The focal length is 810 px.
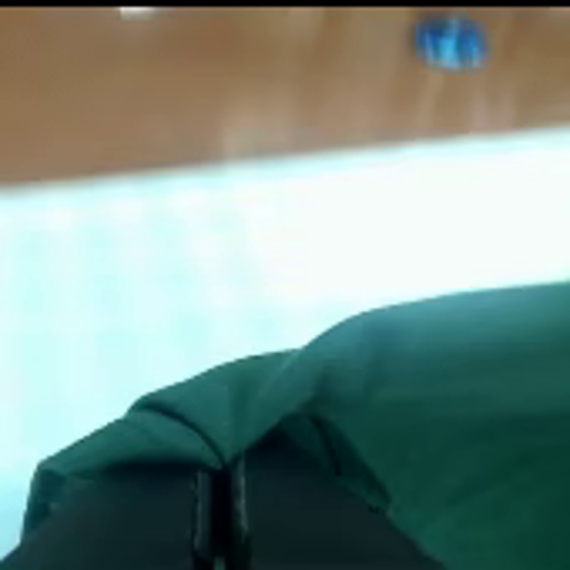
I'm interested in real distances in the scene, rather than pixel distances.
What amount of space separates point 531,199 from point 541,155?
8.6 centimetres

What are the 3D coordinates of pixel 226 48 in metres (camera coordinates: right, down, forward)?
(-0.081, -0.327, 1.116)

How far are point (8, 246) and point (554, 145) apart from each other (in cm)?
70.0

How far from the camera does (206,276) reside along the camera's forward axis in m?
0.87

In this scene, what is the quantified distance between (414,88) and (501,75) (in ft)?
0.44

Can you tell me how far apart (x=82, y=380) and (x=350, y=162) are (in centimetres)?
44.2

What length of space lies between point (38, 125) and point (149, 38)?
22.6 cm

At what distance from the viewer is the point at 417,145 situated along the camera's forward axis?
3.426ft

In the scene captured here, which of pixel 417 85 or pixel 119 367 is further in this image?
pixel 417 85

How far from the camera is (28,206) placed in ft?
2.95

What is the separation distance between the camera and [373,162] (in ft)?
3.33

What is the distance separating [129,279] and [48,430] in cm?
19.3

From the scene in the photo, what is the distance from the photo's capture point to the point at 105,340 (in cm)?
79.9

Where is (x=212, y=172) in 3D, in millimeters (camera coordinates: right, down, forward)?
(-87, -135, 970)

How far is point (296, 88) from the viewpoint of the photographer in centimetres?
108.3

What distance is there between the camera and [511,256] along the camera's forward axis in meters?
0.94

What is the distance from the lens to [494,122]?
1089 millimetres

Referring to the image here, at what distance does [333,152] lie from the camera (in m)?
1.02

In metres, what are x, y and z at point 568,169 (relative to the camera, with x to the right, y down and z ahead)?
(0.358, -0.147, 1.052)

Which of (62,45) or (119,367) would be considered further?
(62,45)

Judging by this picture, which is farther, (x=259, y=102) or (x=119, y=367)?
(x=259, y=102)
